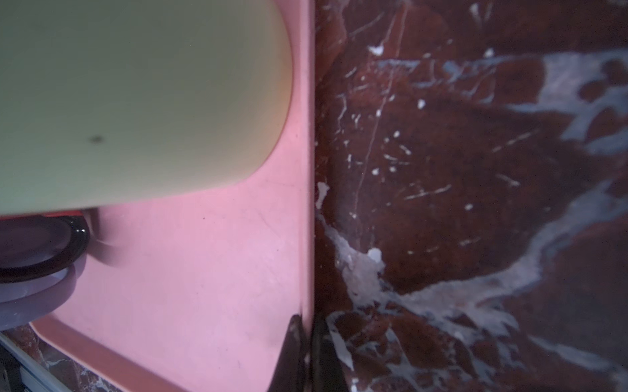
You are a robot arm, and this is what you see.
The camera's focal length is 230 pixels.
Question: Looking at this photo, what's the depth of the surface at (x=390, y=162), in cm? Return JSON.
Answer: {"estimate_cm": 7.9}

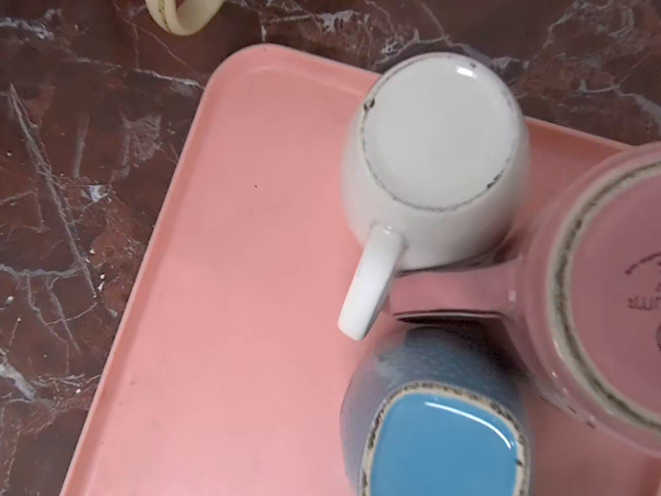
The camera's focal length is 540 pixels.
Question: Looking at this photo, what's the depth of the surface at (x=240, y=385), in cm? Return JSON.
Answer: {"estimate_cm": 28.7}

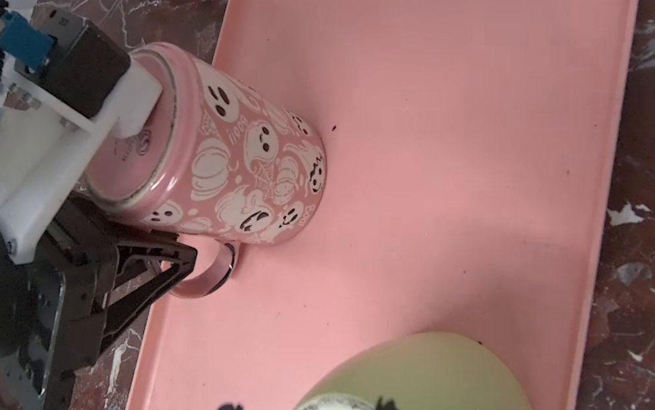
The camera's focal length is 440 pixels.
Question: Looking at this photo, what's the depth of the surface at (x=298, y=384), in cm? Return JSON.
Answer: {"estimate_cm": 27.2}

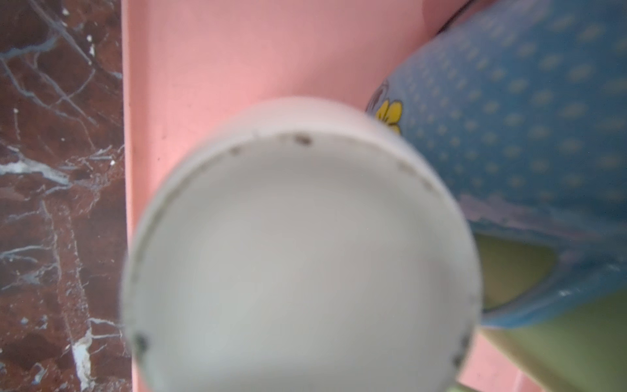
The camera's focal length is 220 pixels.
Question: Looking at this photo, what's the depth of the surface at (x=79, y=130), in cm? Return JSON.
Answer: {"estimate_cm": 12.6}

